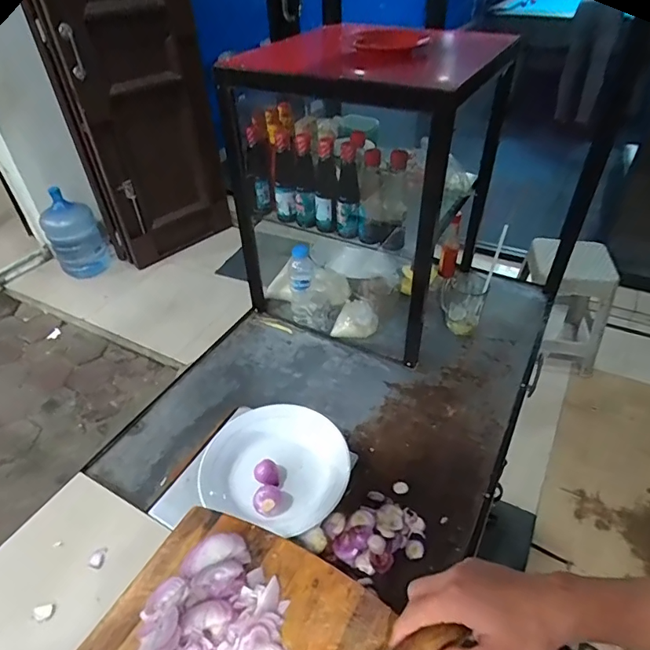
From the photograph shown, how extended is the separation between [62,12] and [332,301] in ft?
5.789

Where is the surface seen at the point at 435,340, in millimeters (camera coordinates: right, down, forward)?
(232, 32, 965)

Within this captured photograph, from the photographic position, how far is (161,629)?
1.411ft

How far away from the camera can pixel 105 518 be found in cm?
67.9

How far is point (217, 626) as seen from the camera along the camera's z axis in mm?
424

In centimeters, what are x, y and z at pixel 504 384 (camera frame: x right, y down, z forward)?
(34.2, 11.3, 87.3)

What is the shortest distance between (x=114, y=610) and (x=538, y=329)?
930mm

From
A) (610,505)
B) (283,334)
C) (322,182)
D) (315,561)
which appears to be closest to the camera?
(315,561)

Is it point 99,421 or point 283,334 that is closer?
point 283,334

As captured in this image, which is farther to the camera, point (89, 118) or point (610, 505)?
point (89, 118)

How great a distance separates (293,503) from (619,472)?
57.61 inches

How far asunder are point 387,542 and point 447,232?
71.0 centimetres

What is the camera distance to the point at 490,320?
0.965 meters

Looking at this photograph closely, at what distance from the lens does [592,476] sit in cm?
161.0

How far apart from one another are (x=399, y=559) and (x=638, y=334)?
2.147 metres

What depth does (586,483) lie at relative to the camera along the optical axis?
1596 millimetres

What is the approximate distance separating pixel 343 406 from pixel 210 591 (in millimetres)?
446

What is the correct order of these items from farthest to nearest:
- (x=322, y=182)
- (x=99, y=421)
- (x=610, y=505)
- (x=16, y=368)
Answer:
(x=16, y=368)
(x=99, y=421)
(x=610, y=505)
(x=322, y=182)

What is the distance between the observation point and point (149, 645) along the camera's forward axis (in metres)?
0.423

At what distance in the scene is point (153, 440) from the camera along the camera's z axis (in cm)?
78.8

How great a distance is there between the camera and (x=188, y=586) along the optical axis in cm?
45.4

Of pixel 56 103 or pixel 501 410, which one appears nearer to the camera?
pixel 501 410

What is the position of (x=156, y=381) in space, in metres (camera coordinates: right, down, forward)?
(-0.766, 0.255, 2.084)
